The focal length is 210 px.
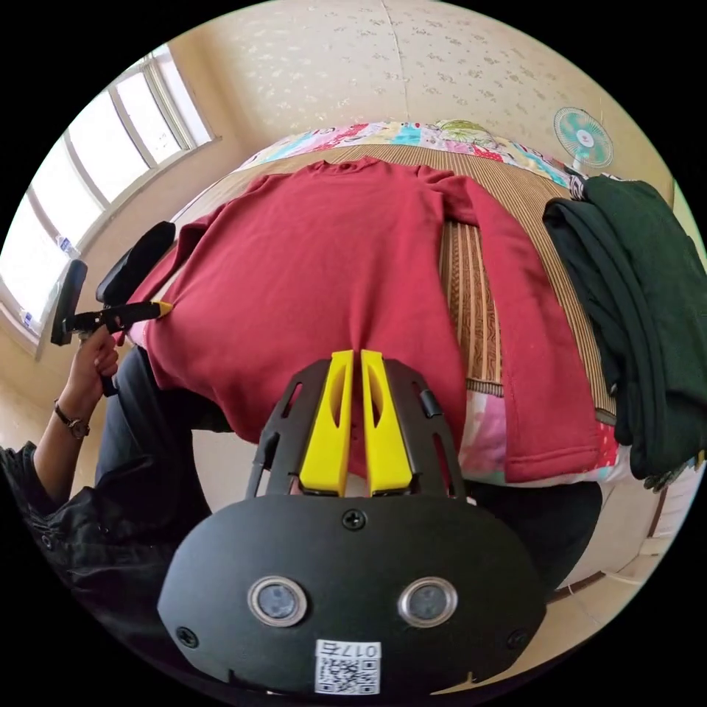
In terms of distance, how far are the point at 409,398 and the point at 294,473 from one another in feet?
0.187

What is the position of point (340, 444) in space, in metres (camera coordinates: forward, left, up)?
(0.071, 0.004, -0.030)

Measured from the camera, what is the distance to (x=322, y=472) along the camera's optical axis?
6.3cm

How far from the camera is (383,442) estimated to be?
7.3 cm

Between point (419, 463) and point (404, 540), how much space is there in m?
0.028

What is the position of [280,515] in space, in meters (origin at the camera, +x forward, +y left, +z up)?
(0.045, 0.019, -0.041)

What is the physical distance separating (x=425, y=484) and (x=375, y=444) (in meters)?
0.023

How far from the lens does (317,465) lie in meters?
0.065

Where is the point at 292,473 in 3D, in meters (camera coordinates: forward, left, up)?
(0.062, 0.020, -0.038)

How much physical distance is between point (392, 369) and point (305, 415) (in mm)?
50

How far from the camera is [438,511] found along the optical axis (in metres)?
0.045

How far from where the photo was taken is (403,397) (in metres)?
0.090

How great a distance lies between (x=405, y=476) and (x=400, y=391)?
40 millimetres

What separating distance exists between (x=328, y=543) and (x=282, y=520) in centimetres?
1.4

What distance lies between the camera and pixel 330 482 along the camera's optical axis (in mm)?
60

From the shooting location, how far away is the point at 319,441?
0.073 m

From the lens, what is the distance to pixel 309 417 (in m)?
0.082

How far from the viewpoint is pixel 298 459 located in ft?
0.216
